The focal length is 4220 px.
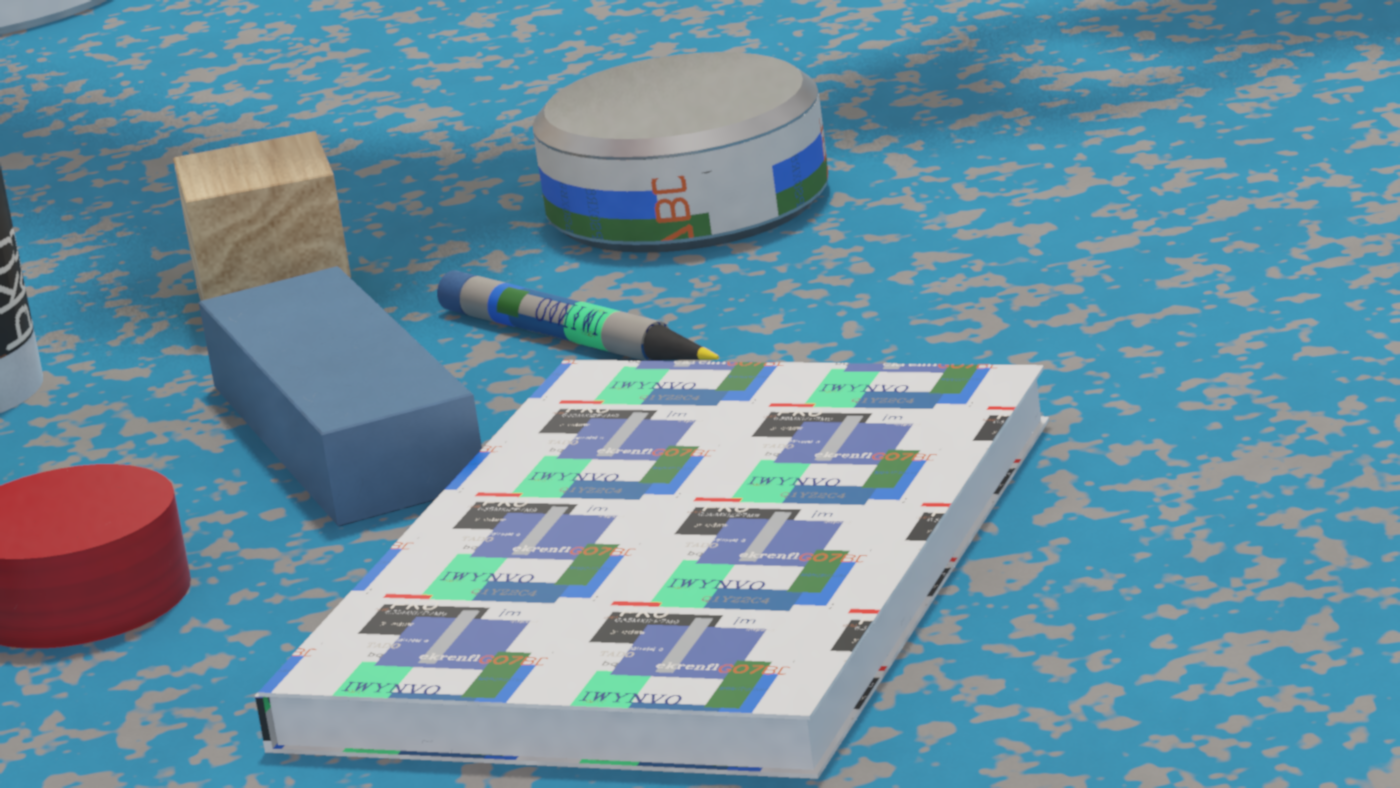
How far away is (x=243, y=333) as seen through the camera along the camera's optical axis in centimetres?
112.9

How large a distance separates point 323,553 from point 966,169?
28.7 centimetres

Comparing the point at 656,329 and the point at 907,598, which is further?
the point at 656,329

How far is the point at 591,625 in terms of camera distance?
95.6 cm

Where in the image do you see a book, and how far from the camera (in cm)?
[666,569], 97.9 cm

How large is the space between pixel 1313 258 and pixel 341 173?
1.091ft

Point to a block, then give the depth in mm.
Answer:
(260, 213), 1193 mm

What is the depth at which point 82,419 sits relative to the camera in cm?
115.8

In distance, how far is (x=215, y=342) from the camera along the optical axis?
3.773 ft

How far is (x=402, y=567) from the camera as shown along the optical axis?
0.999m

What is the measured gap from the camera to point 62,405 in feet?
3.839

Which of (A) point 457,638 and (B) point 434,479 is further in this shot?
(B) point 434,479

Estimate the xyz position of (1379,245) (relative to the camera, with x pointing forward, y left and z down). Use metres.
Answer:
(1.154, -0.186, -0.041)

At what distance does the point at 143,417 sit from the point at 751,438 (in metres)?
0.198

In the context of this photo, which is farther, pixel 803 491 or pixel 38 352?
pixel 38 352

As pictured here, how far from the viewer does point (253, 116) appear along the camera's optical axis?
4.574 feet

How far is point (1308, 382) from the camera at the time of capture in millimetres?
1071

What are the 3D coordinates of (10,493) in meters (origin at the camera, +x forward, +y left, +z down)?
(1.051, 0.172, 0.025)

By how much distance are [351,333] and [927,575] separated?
0.684ft
